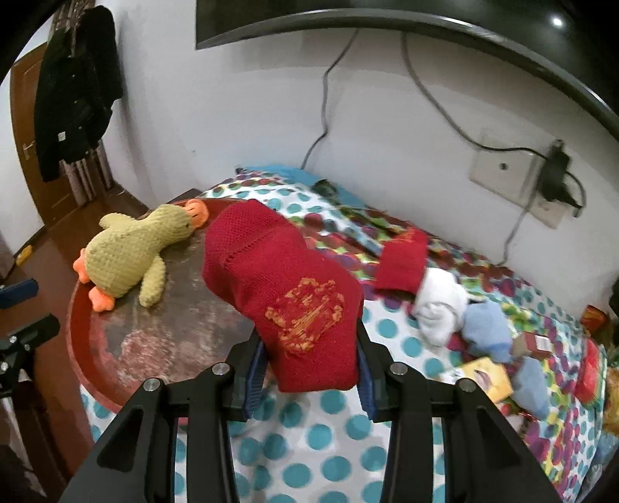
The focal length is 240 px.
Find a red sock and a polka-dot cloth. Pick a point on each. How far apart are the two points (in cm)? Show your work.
Red sock: at (304, 303), depth ~ 9.6 cm
Polka-dot cloth: at (310, 447), depth ~ 15.2 cm
Offset across the image ~ 13.5 cm
Depth offset = 15.2 - 9.6 = 5.6 cm
Total distance = sqrt(offset across the image**2 + depth offset**2) = sqrt(13.5**2 + 5.6**2) = 14.6 cm
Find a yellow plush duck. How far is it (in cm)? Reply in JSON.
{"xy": [121, 255], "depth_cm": 22.1}
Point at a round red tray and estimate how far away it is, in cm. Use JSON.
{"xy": [119, 348], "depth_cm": 19.4}
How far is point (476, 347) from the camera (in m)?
0.190
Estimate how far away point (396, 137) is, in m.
0.312
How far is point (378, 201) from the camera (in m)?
0.398
